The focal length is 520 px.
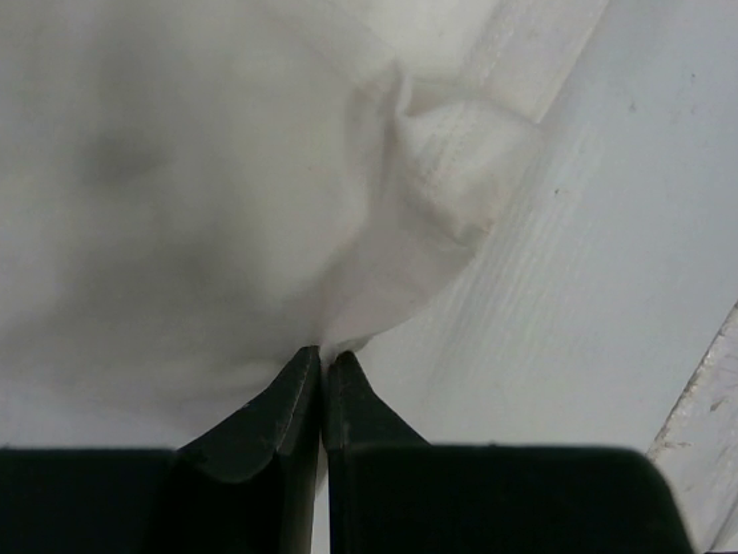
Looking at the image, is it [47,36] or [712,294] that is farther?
[712,294]

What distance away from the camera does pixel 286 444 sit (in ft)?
0.270

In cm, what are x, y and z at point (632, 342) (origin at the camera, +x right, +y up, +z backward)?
(10.8, -2.7, -21.5)

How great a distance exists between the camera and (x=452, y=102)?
14.5 centimetres

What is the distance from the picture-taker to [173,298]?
0.451ft

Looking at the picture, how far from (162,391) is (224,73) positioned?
0.285ft

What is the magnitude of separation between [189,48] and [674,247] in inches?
7.25

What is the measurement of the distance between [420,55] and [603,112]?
67mm

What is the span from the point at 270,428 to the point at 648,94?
16.0 centimetres

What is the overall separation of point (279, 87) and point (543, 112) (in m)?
0.080

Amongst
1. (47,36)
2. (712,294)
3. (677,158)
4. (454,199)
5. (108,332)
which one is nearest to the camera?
(47,36)

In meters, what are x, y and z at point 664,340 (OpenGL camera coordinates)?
(0.125, -0.027, -0.222)

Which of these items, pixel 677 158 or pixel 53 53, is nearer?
pixel 53 53

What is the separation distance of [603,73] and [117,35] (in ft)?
0.444

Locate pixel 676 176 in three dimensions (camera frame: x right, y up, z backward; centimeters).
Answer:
(10.9, 3.6, -19.0)

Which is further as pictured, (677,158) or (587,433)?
(587,433)

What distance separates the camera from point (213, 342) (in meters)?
0.146

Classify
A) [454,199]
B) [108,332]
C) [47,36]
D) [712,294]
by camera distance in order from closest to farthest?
[47,36] → [108,332] → [454,199] → [712,294]

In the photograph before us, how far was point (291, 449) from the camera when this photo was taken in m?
0.083

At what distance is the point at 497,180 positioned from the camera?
0.158 metres

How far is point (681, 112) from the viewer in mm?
180

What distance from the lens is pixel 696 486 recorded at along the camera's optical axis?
3.4cm

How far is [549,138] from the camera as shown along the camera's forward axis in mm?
163
